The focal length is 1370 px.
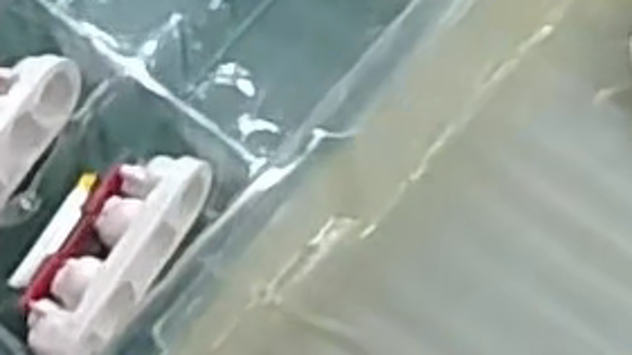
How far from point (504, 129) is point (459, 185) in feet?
0.068

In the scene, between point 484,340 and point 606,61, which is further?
point 606,61

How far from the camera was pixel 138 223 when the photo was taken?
324 mm

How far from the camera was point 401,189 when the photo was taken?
346 mm

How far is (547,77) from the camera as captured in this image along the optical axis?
367mm

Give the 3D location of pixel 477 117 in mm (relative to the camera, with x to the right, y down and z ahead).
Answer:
(41, -16, 358)

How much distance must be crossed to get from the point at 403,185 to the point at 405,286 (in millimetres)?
26

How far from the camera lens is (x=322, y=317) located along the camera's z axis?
33.6 centimetres

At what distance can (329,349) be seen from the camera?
1.093 feet

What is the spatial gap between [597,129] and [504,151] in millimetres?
26

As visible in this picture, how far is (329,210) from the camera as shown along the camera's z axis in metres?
0.343

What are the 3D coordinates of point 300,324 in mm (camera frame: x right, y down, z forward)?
(-4, 35, 334)

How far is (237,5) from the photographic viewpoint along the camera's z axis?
1.193ft

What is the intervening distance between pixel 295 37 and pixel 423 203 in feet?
0.199

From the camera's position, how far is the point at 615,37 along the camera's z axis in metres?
0.375

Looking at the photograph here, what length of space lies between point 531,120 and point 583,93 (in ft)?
0.056

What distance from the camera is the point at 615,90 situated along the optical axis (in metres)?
0.369

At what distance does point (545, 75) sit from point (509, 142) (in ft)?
0.076

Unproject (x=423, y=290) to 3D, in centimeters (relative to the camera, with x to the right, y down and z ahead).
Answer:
(2.6, 2.7, 34.0)
